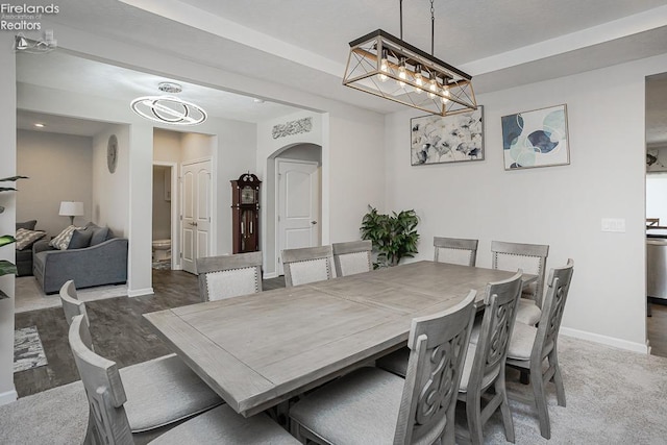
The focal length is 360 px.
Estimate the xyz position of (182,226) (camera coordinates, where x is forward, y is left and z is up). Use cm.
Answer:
(702, 293, -8)

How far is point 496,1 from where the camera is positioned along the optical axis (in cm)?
250

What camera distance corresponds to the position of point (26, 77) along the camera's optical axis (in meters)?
3.91

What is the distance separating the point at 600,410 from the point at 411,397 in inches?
74.9

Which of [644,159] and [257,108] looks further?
[257,108]

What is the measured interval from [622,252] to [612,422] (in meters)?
1.76

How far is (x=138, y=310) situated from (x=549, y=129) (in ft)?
16.5

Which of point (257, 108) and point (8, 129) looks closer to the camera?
point (8, 129)

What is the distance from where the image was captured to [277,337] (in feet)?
4.82

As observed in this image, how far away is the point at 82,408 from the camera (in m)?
2.28

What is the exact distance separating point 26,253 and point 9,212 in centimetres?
505

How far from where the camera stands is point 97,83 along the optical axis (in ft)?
13.5

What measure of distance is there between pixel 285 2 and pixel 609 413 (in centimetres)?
337

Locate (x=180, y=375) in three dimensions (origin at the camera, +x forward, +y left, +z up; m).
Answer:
(1.61, 0.68, -0.69)

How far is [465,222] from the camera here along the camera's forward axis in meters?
4.27

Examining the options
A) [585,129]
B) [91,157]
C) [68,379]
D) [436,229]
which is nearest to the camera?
[68,379]

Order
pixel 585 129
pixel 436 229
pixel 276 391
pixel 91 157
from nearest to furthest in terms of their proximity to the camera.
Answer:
pixel 276 391 → pixel 585 129 → pixel 436 229 → pixel 91 157

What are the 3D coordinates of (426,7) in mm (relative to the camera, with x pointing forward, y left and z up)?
(2566, -664, 1529)

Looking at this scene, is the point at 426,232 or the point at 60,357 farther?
the point at 426,232

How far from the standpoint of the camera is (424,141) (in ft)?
14.9

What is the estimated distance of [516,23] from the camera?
9.18 ft

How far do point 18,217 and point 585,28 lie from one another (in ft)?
30.6

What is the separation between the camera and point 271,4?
252cm
